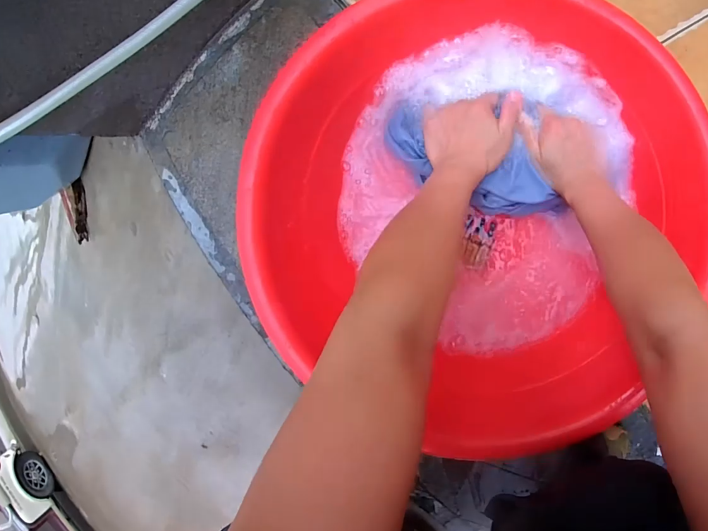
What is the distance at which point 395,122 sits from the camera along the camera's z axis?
43.3 centimetres

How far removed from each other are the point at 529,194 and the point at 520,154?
47mm

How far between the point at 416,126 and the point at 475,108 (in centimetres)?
7.5

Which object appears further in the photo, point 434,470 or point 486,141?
point 434,470

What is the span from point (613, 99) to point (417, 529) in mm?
736

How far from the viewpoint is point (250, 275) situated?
37.4 cm

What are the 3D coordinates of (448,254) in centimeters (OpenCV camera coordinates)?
(7.2, -0.9, 29.1)

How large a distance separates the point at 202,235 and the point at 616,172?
0.605 meters

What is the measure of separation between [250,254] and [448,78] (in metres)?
0.282

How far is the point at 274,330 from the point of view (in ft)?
1.263

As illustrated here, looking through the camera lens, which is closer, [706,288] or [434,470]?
[706,288]

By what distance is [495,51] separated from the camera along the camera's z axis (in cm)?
35.5

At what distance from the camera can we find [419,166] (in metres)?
0.431

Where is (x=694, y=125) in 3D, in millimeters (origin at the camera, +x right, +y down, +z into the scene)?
(314, -144, 245)

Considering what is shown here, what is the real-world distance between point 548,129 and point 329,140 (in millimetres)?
245

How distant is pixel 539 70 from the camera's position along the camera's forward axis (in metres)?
0.348

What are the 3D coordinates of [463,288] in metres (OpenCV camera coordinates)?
(0.136, 0.029, 0.469)

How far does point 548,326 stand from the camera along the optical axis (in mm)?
441

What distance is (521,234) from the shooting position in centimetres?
43.8

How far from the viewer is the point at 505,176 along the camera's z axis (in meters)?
0.389
